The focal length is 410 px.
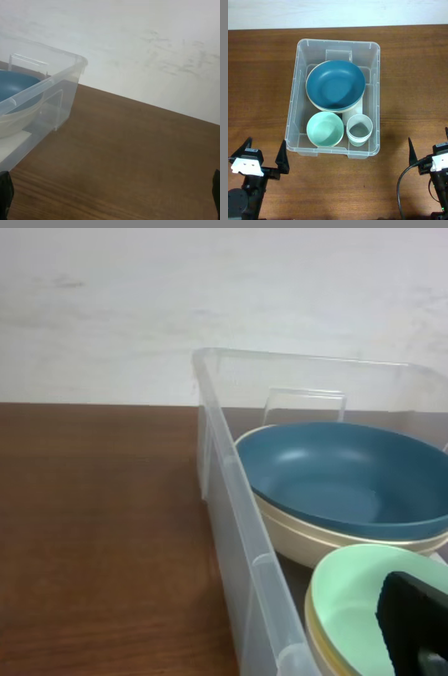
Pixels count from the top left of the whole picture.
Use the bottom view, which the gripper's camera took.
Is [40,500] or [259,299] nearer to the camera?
[40,500]

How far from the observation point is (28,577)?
0.300 metres

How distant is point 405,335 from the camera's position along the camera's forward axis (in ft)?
2.250

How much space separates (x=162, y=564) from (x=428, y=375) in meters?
0.363

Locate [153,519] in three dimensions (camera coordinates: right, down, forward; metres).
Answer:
(-0.068, 0.065, 0.382)

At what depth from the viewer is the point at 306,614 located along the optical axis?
9.45 inches

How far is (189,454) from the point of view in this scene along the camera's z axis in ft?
1.649

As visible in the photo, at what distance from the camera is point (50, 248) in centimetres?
49.5

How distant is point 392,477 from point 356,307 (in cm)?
33.1

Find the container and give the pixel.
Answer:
[229,502]

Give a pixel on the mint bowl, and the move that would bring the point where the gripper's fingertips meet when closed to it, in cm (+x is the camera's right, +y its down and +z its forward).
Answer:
[352, 594], offset (9.7, 6.4, 19.0)

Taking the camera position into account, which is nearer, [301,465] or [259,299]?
[301,465]

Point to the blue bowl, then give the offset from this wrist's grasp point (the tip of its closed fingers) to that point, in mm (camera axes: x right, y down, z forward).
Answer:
[352, 477], offset (146, -7, 351)

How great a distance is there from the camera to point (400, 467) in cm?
42.6

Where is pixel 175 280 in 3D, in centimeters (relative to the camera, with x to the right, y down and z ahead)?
(-6.7, -23.7, 55.4)

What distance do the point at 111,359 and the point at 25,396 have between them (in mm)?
138

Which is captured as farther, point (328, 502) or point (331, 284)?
point (331, 284)

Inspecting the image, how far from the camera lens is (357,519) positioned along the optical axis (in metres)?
0.396

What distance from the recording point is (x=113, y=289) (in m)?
0.538

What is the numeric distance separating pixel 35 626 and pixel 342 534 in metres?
0.223
